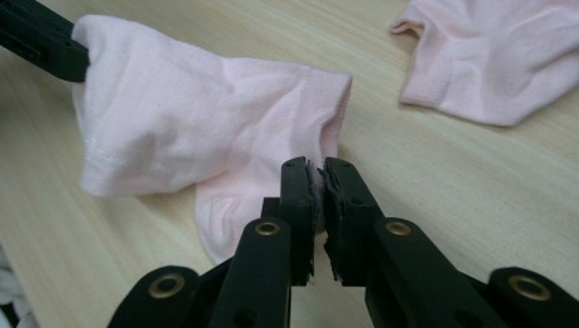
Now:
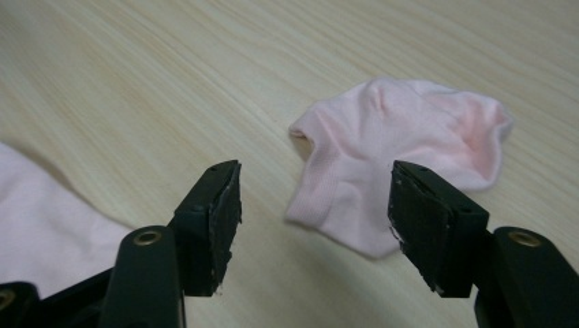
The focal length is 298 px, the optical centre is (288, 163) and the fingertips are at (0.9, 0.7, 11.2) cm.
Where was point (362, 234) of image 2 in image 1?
[487, 106]
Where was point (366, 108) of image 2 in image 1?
out of view
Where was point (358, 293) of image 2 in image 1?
[491, 161]
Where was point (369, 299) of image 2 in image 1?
[505, 166]
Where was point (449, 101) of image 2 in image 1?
out of view
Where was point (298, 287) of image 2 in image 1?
[424, 162]
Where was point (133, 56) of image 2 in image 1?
out of view
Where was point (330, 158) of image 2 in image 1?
[440, 41]
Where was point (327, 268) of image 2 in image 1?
[452, 144]
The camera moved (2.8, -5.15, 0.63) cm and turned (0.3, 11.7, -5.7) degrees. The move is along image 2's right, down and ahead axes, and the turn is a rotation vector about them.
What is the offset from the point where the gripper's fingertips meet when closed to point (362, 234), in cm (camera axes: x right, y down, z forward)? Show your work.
In image 1: (487, 106)
Lens distortion: small
Corrected for the turn = (487, 106) rotated by (-0.3, -11.7, 5.7) degrees = (412, 129)
Disparity in y = 129 - 234 = -105 px
Pixels from centre = 129 - 163 = -34 px
Depth = (focal length · move down - pixels from centre · move ahead) / disparity = (298 · (-5.15) - (-34) · 0.63) / (-105) = (-1534.7 - (-21.42)) / (-105) = -1513.28 / (-105) = 14.4 cm
Right of the camera = (x - centre x) · depth / focal length = (362 - 288) · 14.4 / 298 = 3.6 cm
Down from the camera = (y - centre y) · depth / focal length = (234 - 163) · 14.4 / 298 = 3.4 cm
Offset = (right, down, depth) - fingertips = (3.6, 3.4, 14.4) - (0.9, 0.7, 11.2) = (2.7, 2.7, 3.2) cm
Is that point where the fingertips would close? no
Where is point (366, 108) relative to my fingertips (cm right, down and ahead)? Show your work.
In image 1: out of view, so can't triangulate
Depth ≈ 17.1 cm
Right of the camera = (x - centre x) · depth / focal length = (366 - 288) · 17.1 / 298 = 4.5 cm
Down from the camera = (y - centre y) · depth / focal length = (108 - 163) · 17.1 / 298 = -3.2 cm
Offset = (right, down, depth) - fingertips = (4.5, -3.2, 17.1) - (0.9, 0.7, 11.2) = (3.6, -3.9, 5.9) cm
Is that point where the fingertips would close? no
